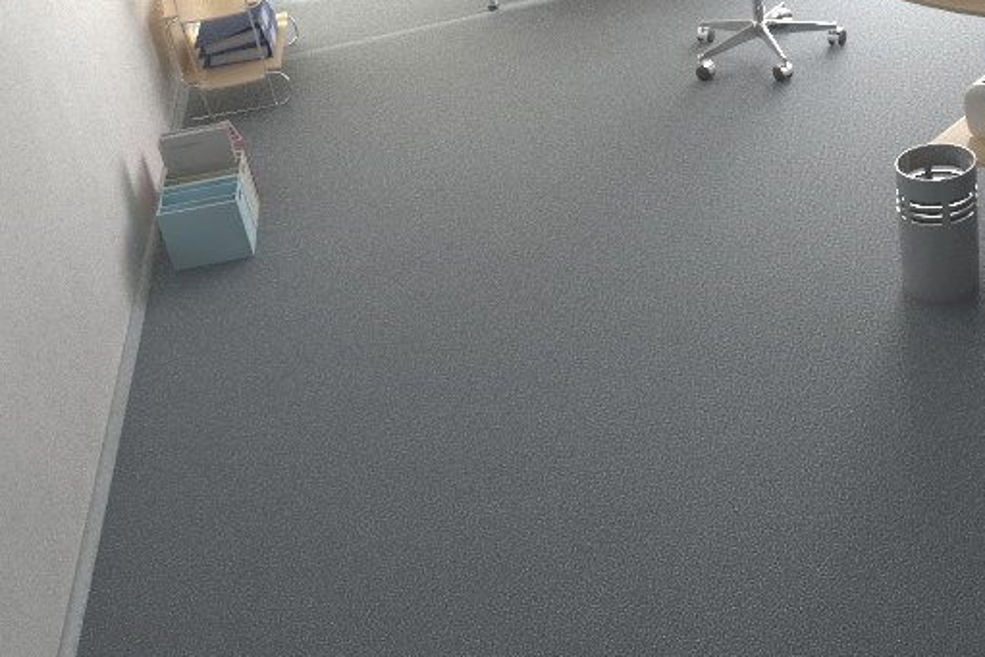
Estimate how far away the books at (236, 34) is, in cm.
634.7
